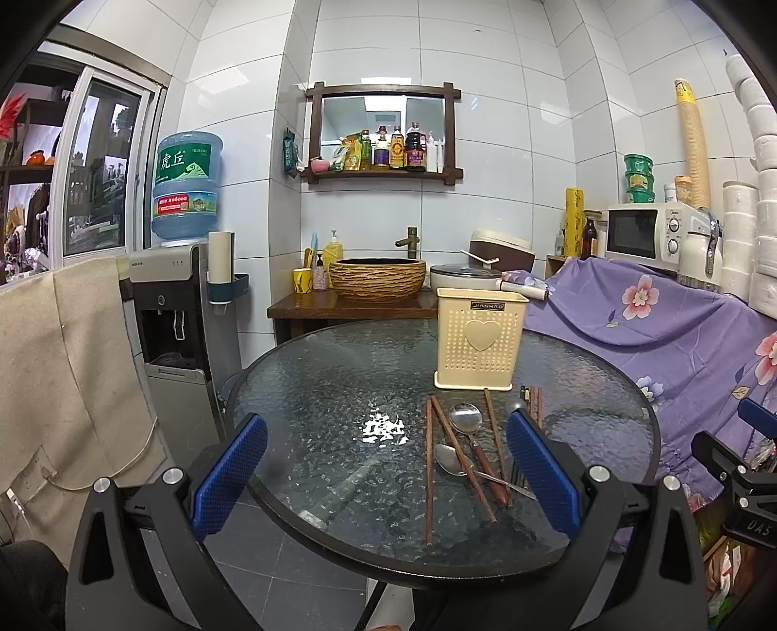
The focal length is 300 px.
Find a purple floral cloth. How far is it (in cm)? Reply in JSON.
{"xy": [637, 307], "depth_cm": 72.4}
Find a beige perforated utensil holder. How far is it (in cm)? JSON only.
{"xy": [481, 325], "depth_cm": 44.4}
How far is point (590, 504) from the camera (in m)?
0.056
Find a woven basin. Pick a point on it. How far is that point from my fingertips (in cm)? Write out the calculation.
Where the fingertips would meet: at (386, 405), depth ≈ 13.1 cm
Woven basin: at (357, 279), depth ≈ 104.8 cm
Forward = object depth - fingertip depth = 104.8 - 13.1 = 91.7 cm
Right of the fingertips ≈ -10.5 cm
Down from the fingertips ≈ -20.5 cm
Straight-line distance = sqrt(forward^2 + right^2 + down^2) = sqrt(91.7^2 + (-10.5)^2 + (-20.5)^2) = 94.5 cm
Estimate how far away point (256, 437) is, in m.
0.100
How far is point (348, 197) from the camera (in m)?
1.361
